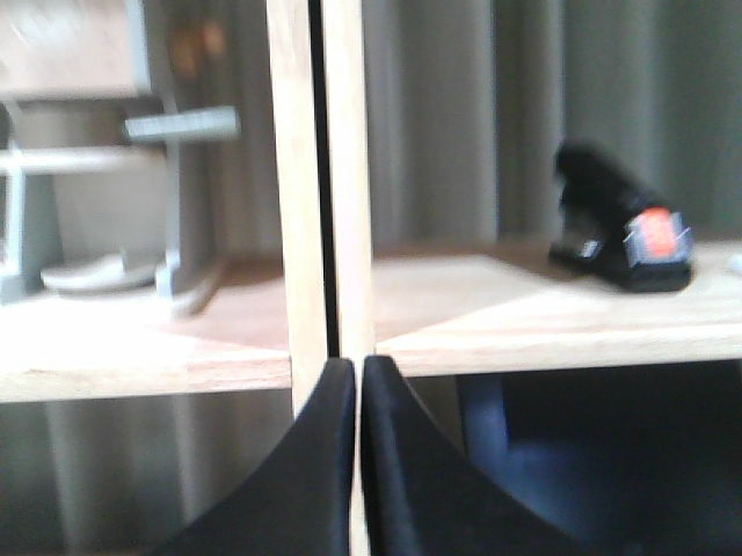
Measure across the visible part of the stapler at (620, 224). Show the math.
Real size ~ 6.7 cm
Endpoints: (599, 276), (637, 184)
Size in the image = sqrt((637 - 599)**2 + (276 - 184)**2) = 100 px
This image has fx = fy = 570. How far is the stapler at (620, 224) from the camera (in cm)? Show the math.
Distance = focal length * real size / size in the image = 570 * 6.7 / 100 = 38.2 cm
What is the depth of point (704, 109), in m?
0.657
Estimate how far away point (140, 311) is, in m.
0.356
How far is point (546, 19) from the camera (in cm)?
62.5
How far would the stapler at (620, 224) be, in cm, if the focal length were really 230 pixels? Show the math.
Distance = focal length * real size / size in the image = 230 * 6.7 / 100 = 15.4 cm
